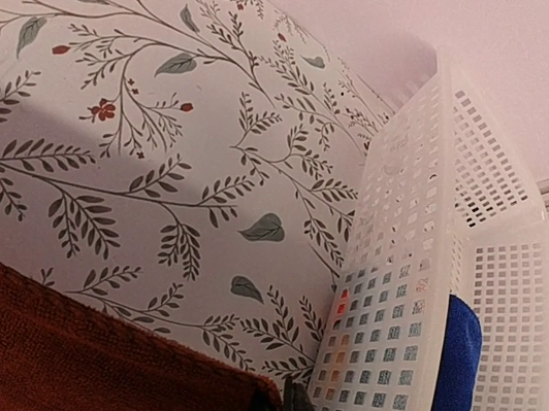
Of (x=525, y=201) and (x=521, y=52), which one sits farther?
(x=525, y=201)

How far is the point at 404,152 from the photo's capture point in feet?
0.722

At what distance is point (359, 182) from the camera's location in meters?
0.280

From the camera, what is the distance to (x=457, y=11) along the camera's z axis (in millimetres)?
236

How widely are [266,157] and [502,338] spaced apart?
28.8 cm

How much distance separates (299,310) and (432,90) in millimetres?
173

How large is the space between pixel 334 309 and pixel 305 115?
0.472ft

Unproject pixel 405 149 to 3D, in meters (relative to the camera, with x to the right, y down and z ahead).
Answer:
(0.086, -0.037, 0.220)

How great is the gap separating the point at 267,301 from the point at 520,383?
263 millimetres

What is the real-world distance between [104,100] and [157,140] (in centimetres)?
3.8

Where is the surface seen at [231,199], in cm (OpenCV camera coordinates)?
(-2.5, -0.4, 20.4)

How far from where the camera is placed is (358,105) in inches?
12.27

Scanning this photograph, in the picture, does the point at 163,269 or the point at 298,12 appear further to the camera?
the point at 298,12

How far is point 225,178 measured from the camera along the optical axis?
20.5 cm

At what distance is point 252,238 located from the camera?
0.672 ft

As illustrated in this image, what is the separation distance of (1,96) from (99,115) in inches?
2.21

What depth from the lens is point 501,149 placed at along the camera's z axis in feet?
0.930

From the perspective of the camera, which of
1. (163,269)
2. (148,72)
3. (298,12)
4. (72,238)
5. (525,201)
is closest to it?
(72,238)

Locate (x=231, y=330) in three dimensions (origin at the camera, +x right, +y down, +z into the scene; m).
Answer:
(-0.023, 0.067, 0.181)

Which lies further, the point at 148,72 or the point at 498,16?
the point at 498,16

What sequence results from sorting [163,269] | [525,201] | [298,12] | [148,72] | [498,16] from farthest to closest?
[525,201], [298,12], [498,16], [148,72], [163,269]

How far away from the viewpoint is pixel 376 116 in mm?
326

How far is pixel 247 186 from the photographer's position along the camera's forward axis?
21.3cm
